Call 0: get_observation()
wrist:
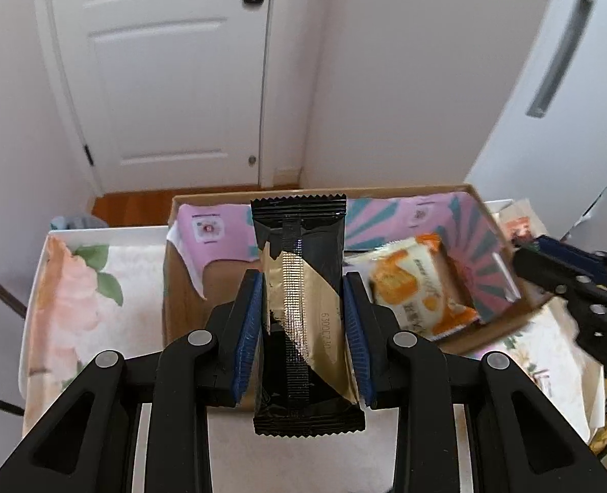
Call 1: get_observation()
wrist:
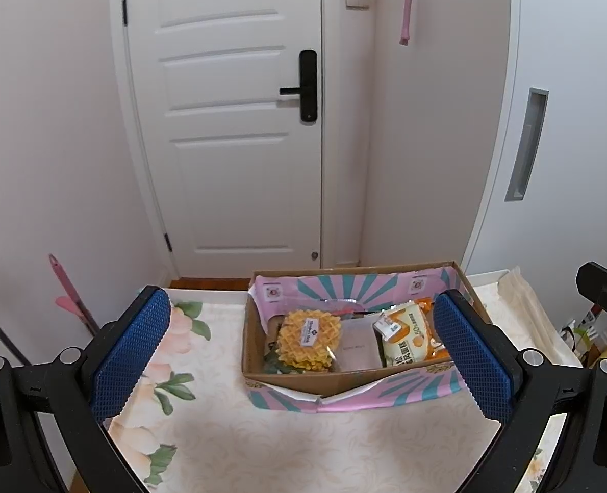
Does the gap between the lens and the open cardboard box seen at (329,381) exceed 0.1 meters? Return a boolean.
true

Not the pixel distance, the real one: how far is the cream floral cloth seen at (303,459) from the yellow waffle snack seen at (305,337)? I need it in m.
The distance is about 0.167 meters.

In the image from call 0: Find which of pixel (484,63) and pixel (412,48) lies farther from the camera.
It would be pixel (412,48).

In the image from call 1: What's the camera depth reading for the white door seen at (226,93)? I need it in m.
Estimated at 1.049 meters.

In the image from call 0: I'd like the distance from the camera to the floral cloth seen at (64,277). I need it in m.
About 0.291 meters from the camera.

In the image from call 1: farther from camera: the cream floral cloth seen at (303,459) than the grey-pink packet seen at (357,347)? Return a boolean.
false

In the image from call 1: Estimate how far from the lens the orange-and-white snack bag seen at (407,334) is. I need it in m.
The orange-and-white snack bag seen at (407,334) sits about 0.412 meters away.

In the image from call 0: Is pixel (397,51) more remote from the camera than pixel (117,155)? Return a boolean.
false

